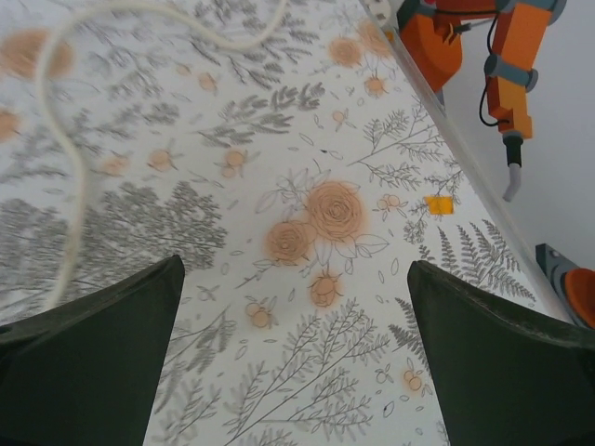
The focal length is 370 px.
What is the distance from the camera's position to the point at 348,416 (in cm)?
21.9

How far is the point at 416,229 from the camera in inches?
10.68

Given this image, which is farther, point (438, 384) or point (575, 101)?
point (575, 101)

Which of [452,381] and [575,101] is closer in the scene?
[452,381]

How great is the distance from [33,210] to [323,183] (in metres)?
0.18

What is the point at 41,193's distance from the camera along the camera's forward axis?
21.0 centimetres

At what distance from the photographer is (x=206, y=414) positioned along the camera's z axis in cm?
19.9

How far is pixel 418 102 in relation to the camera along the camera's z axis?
0.31 meters

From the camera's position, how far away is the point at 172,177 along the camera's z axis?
234mm

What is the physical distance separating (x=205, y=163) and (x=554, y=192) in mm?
289

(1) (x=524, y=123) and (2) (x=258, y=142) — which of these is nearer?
(2) (x=258, y=142)

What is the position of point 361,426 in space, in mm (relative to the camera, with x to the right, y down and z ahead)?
(37, 123, 219)

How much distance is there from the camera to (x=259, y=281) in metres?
0.23

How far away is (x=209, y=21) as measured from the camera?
27.7 cm

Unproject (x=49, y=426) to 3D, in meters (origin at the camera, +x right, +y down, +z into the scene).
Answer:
(-0.051, 0.042, 0.074)

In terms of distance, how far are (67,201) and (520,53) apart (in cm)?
34.5

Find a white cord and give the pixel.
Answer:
[84,187]

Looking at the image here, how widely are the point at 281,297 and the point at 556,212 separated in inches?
10.07
